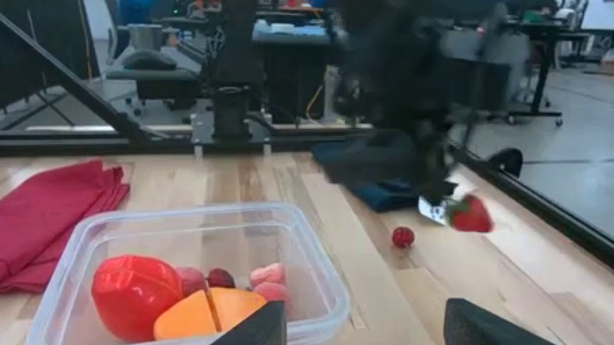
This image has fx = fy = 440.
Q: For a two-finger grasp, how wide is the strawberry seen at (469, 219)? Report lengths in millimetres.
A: 32 millimetres.
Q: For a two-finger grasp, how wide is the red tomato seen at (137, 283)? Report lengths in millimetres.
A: 52 millimetres.
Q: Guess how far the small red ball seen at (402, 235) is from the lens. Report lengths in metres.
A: 0.455 metres.
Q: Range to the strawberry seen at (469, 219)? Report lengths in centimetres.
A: 37.6 centimetres.
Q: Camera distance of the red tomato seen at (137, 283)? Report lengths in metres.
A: 0.290 metres.
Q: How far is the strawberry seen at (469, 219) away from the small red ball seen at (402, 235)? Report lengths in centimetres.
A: 9.1 centimetres.
